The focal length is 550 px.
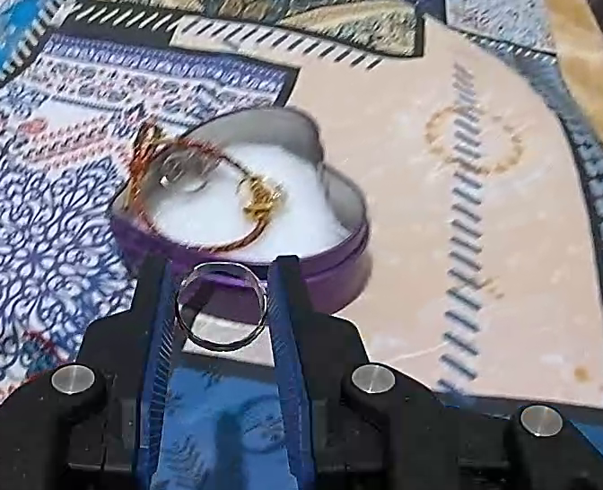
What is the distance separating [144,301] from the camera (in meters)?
0.10

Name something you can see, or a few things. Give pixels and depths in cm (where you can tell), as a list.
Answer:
- silver ring (219, 307)
- tin (341, 251): 19.4 cm

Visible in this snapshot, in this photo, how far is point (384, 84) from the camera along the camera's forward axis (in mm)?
313

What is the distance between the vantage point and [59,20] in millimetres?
333

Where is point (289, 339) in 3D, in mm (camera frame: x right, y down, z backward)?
(-2, 17, -98)

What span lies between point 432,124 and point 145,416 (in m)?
0.24

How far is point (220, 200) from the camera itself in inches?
9.22

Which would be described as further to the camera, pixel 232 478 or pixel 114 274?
pixel 114 274

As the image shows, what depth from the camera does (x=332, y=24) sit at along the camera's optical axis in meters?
0.34

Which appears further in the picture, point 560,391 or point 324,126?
point 324,126

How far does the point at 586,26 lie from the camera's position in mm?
544

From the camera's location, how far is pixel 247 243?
216 millimetres

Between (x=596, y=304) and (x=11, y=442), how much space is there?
219 millimetres

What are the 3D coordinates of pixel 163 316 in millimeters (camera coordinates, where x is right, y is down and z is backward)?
(-25, 14, -102)

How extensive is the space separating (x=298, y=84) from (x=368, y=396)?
263 mm

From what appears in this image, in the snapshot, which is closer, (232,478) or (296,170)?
(232,478)

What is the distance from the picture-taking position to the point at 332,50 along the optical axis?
1.088ft

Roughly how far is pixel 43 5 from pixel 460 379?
0.35 m
